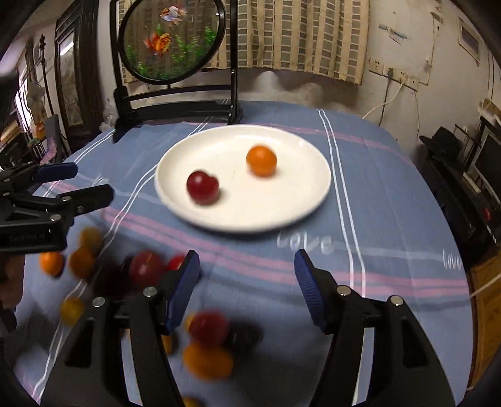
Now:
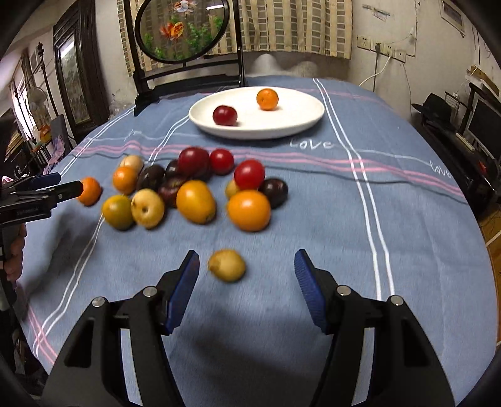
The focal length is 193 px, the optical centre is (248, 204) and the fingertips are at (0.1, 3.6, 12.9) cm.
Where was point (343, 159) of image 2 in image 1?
[342, 274]
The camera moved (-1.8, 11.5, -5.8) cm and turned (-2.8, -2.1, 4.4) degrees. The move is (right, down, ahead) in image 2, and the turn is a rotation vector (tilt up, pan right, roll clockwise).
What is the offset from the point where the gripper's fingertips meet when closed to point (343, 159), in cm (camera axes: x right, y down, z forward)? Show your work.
Match in image 1: (342, 274)
Lens distortion: too large to triangulate
Depth by eye: about 22.9 cm
Right of the camera: about 12.6 cm
Down from the camera: about -5.9 cm
From the fingertips = (right, down, depth) - fingertips = (12.6, -5.9, 22.9) - (0.1, 3.6, 12.9) = (12.5, -9.5, 10.0) cm
If I closed now, would that point be between the fingertips? no
